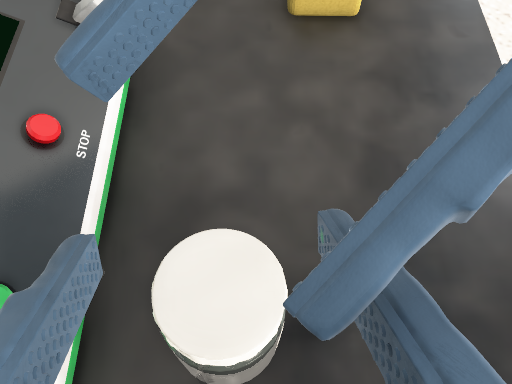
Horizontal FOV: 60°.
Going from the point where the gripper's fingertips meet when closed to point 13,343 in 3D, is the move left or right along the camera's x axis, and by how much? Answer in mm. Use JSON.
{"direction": "left", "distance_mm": 38}

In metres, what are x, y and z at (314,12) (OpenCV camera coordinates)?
(0.052, -0.161, 0.400)

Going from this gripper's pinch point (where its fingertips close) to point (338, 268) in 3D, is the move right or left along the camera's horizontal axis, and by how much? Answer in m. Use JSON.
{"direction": "right", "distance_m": 0.033}

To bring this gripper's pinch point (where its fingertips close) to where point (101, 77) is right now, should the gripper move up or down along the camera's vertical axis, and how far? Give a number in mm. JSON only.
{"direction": "up", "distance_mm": 51}

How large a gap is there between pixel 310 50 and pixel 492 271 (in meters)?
0.22

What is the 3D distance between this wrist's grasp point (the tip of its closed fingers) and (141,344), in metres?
0.13

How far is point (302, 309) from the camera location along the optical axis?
0.09 m

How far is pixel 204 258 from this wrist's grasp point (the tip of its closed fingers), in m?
0.04

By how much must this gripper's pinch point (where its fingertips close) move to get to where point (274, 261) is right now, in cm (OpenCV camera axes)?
(2.5, 1.3, 3.6)

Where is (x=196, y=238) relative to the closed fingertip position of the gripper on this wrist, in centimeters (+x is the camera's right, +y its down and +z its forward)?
(-1.1, 0.3, 4.1)

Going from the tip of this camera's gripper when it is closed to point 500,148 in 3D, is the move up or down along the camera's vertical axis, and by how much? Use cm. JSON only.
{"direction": "up", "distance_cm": 2.7}

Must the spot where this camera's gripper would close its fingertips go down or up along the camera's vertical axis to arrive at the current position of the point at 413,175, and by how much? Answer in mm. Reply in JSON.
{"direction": "up", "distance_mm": 22}

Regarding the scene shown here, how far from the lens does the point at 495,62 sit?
0.38m

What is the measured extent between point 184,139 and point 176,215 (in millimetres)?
64

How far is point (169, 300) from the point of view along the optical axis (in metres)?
0.19

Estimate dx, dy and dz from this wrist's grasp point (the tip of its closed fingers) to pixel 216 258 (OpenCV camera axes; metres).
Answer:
(-0.001, 0.012, 0.037)

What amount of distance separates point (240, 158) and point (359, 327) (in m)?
0.21

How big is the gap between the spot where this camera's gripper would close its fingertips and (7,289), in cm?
12.0

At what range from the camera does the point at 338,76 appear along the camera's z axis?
0.37 m

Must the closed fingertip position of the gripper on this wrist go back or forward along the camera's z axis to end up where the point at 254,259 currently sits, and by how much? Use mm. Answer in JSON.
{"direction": "forward", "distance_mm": 37}
